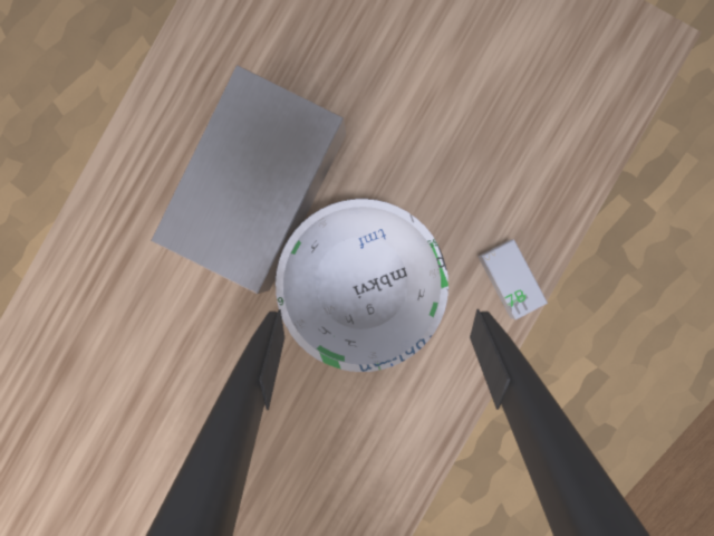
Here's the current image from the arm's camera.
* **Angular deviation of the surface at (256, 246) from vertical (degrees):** 90
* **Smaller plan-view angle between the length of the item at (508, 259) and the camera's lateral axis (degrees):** 62
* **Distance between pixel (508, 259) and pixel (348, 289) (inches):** 4.5
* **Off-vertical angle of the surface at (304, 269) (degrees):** 34
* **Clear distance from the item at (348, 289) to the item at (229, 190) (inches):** 0.2
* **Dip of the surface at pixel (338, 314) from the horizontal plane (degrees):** 1
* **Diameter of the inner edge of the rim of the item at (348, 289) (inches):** 3.9
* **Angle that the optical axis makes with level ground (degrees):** 89
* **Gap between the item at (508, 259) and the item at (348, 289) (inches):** 1.6
